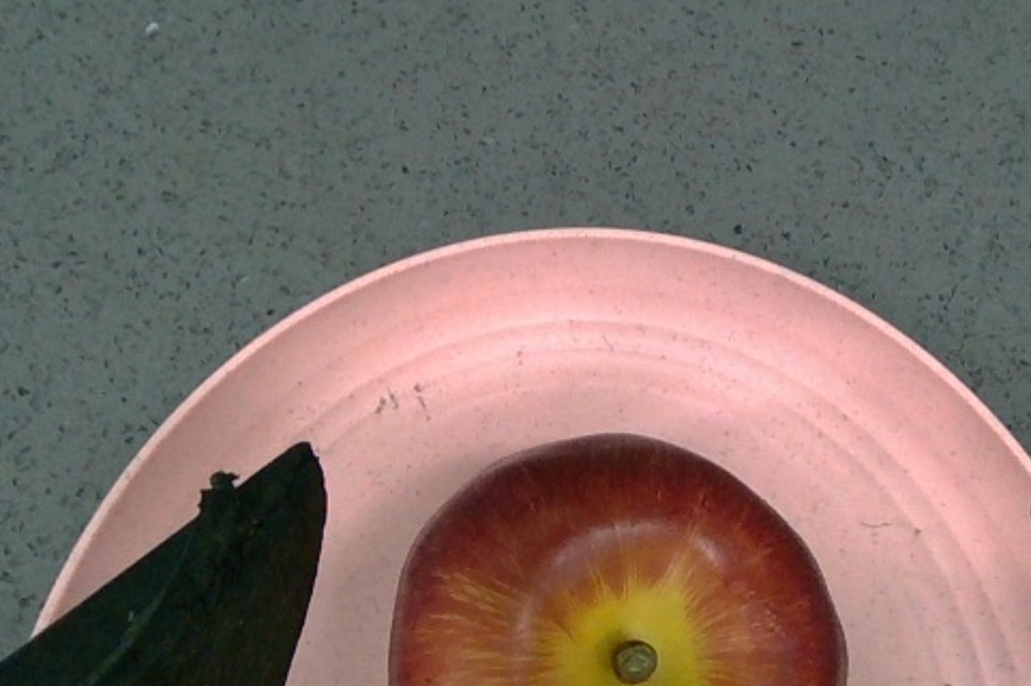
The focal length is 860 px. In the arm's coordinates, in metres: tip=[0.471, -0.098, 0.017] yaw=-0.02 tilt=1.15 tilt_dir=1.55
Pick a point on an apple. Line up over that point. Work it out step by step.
Apple: pixel (618, 633)
Spot straight below the gripper: (658, 574)
Offset right in the picture ~ -0.006 m
Offset up in the picture ~ -0.008 m
Picture right, in the arm's axes = (cos(yaw), sin(yaw)) = (cos(-0.02), sin(-0.02)) = (1.000, -0.020)
Picture up, in the arm's axes = (-sin(yaw), cos(yaw)) = (0.020, 1.000)
Move = offset right * picture right + offset up * picture up = -0.006 * (1.000, -0.020) + (-0.008) * (0.020, 1.000) = (-0.006, -0.008) m
Goal = tip + move = (0.471, -0.098) + (-0.006, -0.008) = (0.465, -0.106) m
Distance to move = sqrt((-0.006)**2 + (-0.008)**2) = 0.010 m
Already lined up (within 0.02 m)? 0.010 < 0.02, so yes
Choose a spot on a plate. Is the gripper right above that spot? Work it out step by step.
Plate: pixel (464, 354)
Spot straight below the gripper: (658, 574)
Offset right in the picture ~ -0.040 m
Offset up in the picture ~ 0.072 m
Picture right, in the arm's axes = (cos(yaw), sin(yaw)) = (cos(-0.02), sin(-0.02)) = (1.000, -0.020)
Picture up, in the arm's axes = (-sin(yaw), cos(yaw)) = (0.020, 1.000)
Move = offset right * picture right + offset up * picture up = -0.040 * (1.000, -0.020) + 0.072 * (0.020, 1.000) = (-0.039, 0.073) m
Goal = tip + move = (0.471, -0.098) + (-0.039, 0.073) = (0.432, -0.025) m
Distance to move = sqrt((-0.039)**2 + 0.073**2) = 0.083 m
Lined up (within 0.02 m)? 0.083 >= 0.02, so no
